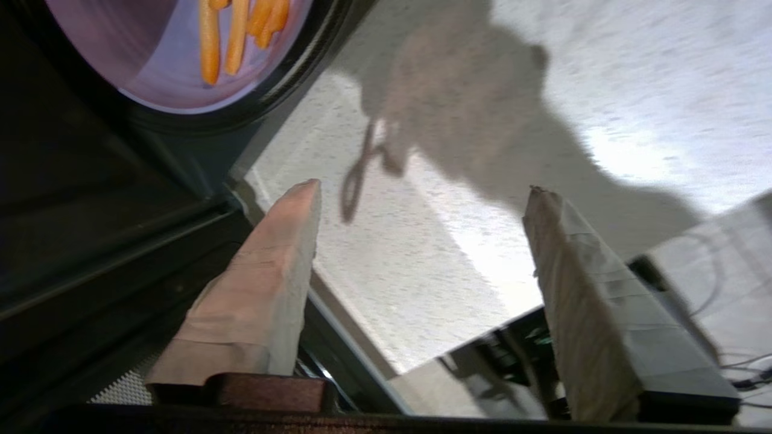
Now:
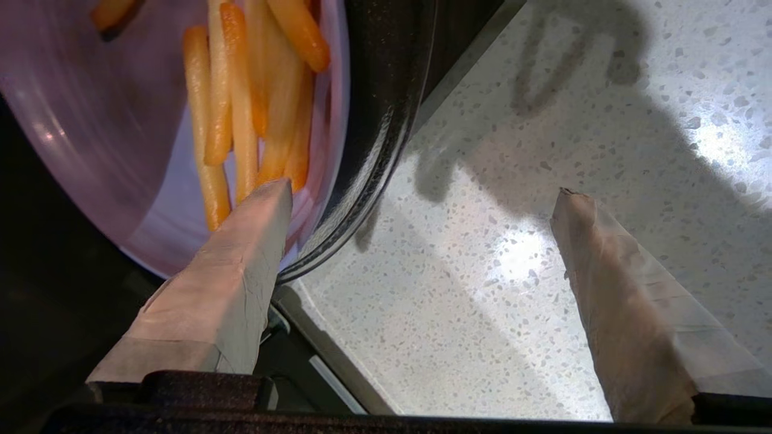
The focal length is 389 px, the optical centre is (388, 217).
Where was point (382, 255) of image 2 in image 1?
[330, 140]
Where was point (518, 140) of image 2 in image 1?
[433, 32]
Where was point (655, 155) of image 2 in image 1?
[518, 39]
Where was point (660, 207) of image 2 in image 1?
[523, 77]
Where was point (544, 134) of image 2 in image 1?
[450, 27]
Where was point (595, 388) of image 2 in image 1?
[488, 234]
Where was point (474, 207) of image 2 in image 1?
[403, 89]
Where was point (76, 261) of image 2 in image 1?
[62, 119]
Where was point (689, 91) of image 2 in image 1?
out of view
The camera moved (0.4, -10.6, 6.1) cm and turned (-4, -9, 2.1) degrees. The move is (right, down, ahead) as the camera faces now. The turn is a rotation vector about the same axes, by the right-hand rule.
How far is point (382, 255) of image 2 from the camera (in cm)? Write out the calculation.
In image 1: (330, 140)
Lens distortion: small
Without the rotation = (330, 140) rotated by (4, 9, -2.1) degrees = (388, 113)
Disparity in y = 113 - 255 = -142 px
Pixels from centre = 113 - 217 = -104 px
Depth = (focal length * move down - pixels from centre * move ahead) / disparity = (389 * (-10.6) - (-104) * 6.1) / (-142) = (-4123.4 - (-634.4)) / (-142) = -3489 / (-142) = 24.6 cm
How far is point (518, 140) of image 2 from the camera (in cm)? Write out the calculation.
In image 1: (433, 32)
Lens distortion: small
Without the rotation = (433, 32) rotated by (4, 9, -2.1) degrees = (492, -12)
Disparity in y = -12 - 140 = -152 px
Pixels from centre = -12 - 217 = -229 px
Depth = (focal length * move down - pixels from centre * move ahead) / disparity = (389 * (-10.6) - (-229) * 6.1) / (-152) = (-4123.4 - (-1396.9)) / (-152) = -2726.5 / (-152) = 17.9 cm
